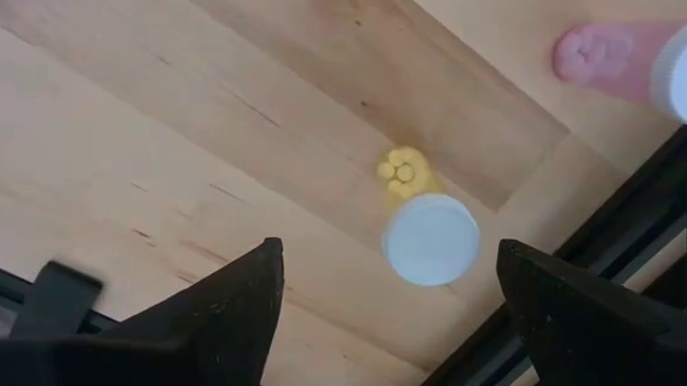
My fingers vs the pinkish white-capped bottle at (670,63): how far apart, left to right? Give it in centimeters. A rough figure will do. Right 6cm.
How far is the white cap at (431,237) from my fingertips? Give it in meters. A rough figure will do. Approx. 0.01m.
